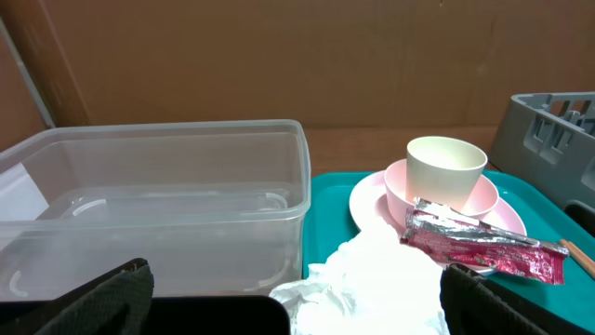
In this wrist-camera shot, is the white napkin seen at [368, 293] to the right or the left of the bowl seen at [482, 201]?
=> left
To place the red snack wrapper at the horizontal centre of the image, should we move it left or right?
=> left
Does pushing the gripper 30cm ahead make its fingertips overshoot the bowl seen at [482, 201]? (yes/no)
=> yes
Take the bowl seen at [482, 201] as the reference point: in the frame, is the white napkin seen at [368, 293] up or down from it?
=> down
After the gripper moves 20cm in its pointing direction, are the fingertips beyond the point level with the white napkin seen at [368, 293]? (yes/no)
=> yes
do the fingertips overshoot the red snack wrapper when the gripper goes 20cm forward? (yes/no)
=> yes
